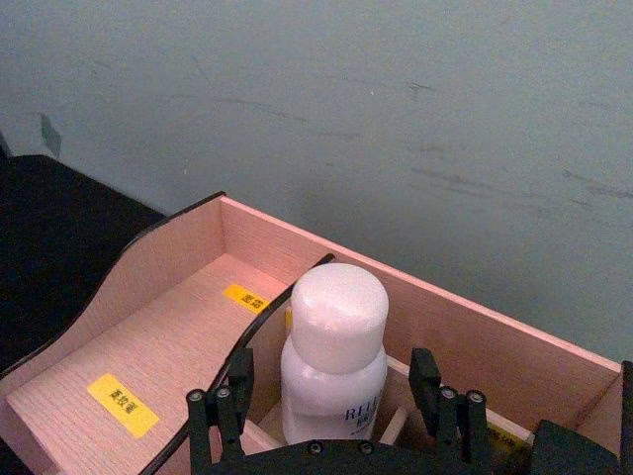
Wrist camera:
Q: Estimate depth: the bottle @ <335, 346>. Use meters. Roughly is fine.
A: 0.13
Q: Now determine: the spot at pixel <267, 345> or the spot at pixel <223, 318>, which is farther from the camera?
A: spot at pixel <223, 318>
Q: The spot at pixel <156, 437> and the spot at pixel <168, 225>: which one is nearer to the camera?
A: spot at pixel <156, 437>
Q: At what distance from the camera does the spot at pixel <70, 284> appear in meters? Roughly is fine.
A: 0.42
